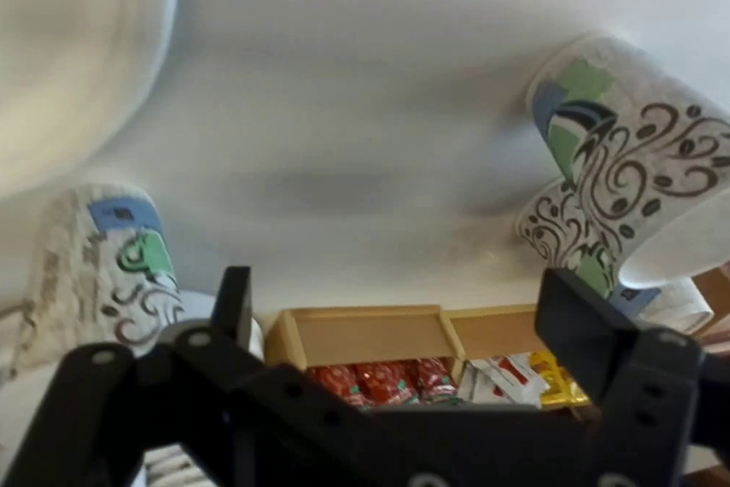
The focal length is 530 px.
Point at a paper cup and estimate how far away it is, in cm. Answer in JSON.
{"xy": [653, 152], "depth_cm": 22.5}
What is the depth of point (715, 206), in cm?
21.4
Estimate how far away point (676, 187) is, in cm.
21.4
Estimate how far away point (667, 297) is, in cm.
31.9
